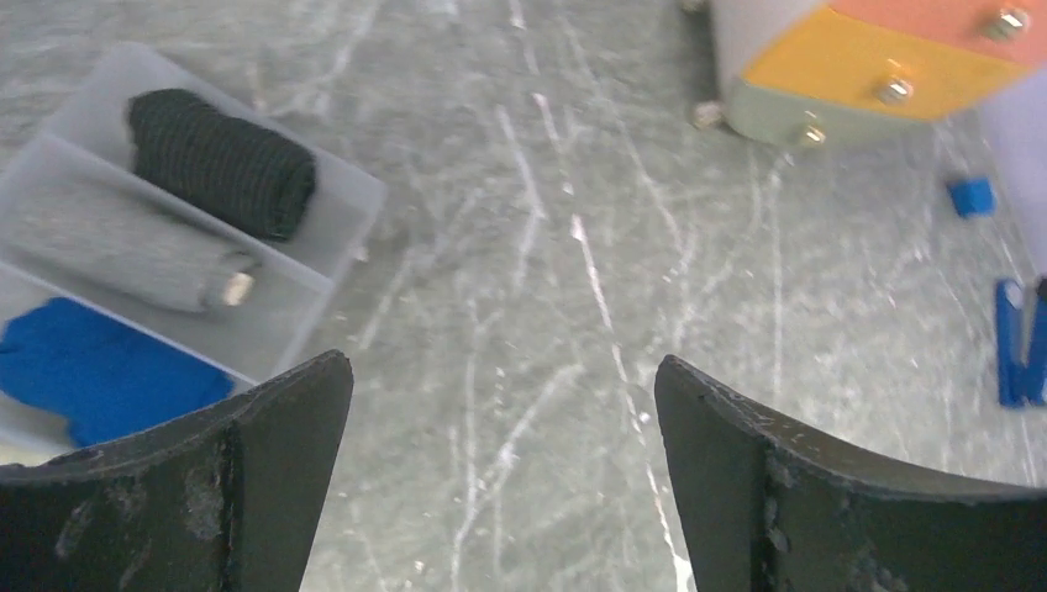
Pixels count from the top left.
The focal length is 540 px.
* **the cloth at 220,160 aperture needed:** 6 centimeters
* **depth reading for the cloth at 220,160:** 31 centimeters
